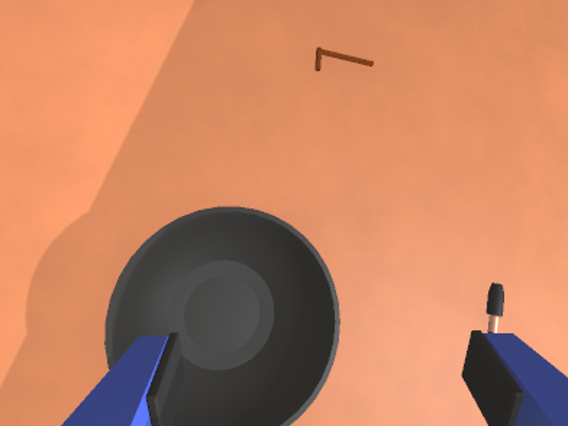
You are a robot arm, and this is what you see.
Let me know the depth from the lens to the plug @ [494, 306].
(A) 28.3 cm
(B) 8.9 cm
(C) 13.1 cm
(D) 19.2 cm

A

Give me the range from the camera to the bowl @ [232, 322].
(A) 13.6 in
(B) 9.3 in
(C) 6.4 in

B

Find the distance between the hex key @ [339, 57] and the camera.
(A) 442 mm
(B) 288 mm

B

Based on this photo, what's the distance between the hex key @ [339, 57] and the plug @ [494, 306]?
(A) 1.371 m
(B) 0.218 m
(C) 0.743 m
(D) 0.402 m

B

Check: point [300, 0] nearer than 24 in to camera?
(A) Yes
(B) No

A

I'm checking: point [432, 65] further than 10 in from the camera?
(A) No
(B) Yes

B

